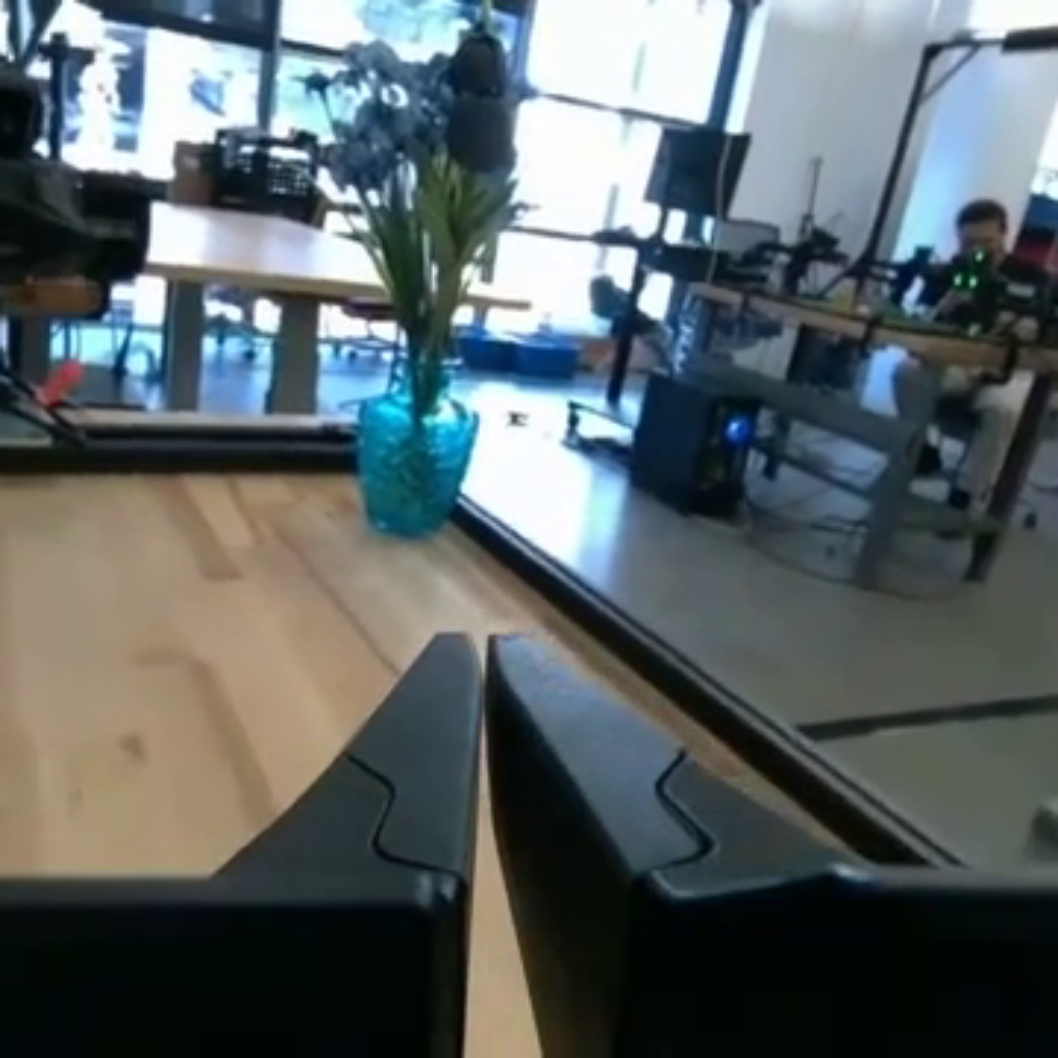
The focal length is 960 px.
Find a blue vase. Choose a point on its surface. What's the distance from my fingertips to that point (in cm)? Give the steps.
Where the fingertips would meet: at (503, 682), depth ≈ 10.9 cm
Blue vase: at (409, 445), depth ≈ 66.0 cm
Ahead = object depth - fingertip depth = 66.0 - 10.9 = 55.1 cm
Right of the fingertips ≈ -1.1 cm
Down from the fingertips ≈ -6.9 cm
Distance = sqrt(ahead^2 + right^2 + down^2) = sqrt(55.1^2 + (-1.1)^2 + (-6.9)^2) = 55.5 cm
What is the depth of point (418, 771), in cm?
7.2
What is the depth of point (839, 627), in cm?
285.6
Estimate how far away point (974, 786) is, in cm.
208.3
